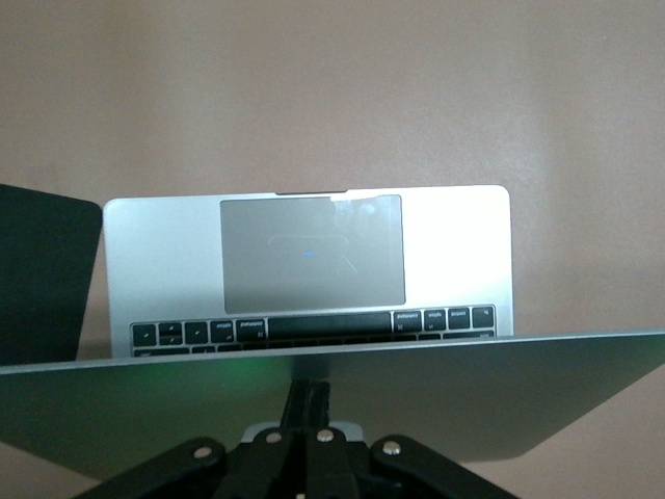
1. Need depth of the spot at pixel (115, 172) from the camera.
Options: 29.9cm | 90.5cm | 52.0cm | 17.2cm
29.9cm
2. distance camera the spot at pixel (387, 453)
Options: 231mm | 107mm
107mm
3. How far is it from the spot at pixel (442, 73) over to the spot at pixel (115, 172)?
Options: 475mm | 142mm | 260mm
260mm
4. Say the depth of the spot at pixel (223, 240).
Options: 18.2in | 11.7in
11.7in
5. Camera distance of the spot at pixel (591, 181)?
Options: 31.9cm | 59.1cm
31.9cm
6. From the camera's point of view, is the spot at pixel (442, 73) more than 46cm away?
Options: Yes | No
No
